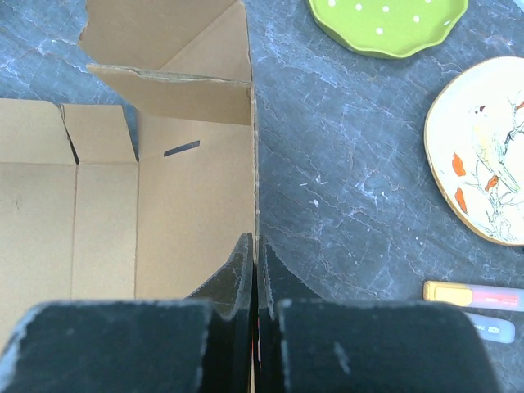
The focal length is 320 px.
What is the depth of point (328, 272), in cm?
32.8
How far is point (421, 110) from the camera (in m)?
0.354
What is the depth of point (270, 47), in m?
0.342
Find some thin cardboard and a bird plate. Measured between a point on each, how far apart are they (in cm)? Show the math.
Thin cardboard: pixel (101, 224), depth ≈ 29.3 cm
Bird plate: pixel (473, 133), depth ≈ 34.8 cm
Offset in the image plane ≈ 39.3 cm
Depth offset = 34.8 - 29.3 = 5.5 cm
Distance = sqrt(offset in the image plane^2 + depth offset^2) = sqrt(39.3^2 + 5.5^2) = 39.7 cm
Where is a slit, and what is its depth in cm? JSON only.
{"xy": [188, 146], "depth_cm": 22.5}
